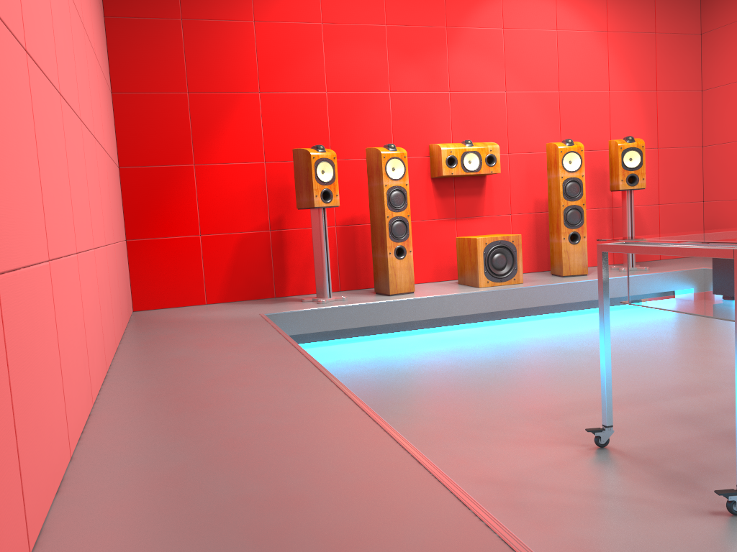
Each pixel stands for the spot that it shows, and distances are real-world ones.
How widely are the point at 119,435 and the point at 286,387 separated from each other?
58 centimetres

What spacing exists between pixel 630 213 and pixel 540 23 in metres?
1.72

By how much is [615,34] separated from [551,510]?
491 centimetres

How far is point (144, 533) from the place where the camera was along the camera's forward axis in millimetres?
1186

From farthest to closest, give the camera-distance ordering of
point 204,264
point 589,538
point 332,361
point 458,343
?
point 204,264
point 458,343
point 332,361
point 589,538

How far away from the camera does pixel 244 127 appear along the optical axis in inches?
181

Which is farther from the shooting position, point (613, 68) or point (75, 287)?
point (613, 68)

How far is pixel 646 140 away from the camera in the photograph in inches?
222

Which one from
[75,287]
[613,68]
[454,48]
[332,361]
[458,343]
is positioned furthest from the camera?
[613,68]

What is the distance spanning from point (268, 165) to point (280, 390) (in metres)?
2.83

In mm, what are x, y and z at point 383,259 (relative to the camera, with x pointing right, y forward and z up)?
(103, 4450, 113)

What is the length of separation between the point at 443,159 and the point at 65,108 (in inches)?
125

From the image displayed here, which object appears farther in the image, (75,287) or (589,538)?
(75,287)

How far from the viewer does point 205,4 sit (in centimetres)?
445

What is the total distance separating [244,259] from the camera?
183 inches

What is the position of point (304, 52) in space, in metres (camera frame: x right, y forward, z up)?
(-0.47, 4.68, 1.64)

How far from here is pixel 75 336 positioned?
1.84m

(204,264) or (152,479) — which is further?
(204,264)

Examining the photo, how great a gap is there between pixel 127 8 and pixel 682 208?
488 centimetres

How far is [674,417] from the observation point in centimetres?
236

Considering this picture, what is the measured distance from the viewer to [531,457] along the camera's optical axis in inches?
81.4

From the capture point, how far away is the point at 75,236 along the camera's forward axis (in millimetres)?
2039

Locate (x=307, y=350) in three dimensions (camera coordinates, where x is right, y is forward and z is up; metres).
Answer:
(-0.38, 3.99, -0.47)
